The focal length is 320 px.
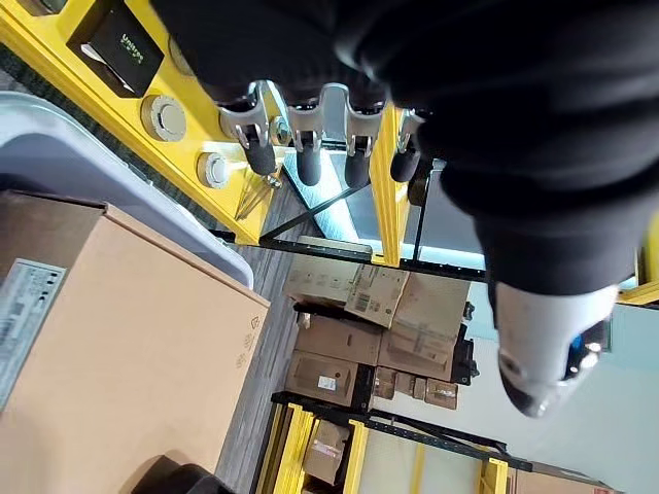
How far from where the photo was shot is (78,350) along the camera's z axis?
0.851 ft

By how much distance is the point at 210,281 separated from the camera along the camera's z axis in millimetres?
398

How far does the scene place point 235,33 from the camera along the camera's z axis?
0.246ft

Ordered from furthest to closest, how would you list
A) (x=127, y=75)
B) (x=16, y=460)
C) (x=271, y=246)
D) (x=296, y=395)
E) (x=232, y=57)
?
(x=296, y=395)
(x=271, y=246)
(x=127, y=75)
(x=16, y=460)
(x=232, y=57)

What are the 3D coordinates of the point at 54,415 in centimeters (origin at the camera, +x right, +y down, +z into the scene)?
(-22.1, 11.7, 24.8)

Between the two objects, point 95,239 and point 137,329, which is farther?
point 137,329

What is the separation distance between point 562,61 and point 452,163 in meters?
0.036

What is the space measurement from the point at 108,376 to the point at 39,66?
0.486 m

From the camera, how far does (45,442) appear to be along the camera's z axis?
0.244 meters

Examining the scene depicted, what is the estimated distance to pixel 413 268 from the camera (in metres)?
1.023

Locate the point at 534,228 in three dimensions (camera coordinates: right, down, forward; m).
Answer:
(0.056, -0.011, 0.091)

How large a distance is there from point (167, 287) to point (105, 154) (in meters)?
0.134

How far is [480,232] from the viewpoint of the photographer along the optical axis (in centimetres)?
10.8

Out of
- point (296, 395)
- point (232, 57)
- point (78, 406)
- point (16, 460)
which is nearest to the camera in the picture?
point (232, 57)

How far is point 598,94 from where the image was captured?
67 mm

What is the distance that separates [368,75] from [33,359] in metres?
0.297

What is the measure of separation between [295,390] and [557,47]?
213.4 centimetres

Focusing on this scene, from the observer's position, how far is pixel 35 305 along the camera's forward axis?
0.239m

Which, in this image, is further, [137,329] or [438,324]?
[438,324]

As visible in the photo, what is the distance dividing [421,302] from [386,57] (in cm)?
165.5

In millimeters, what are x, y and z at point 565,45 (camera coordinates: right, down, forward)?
(43, -42, 60)

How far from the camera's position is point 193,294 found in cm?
37.1

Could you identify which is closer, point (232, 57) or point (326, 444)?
point (232, 57)
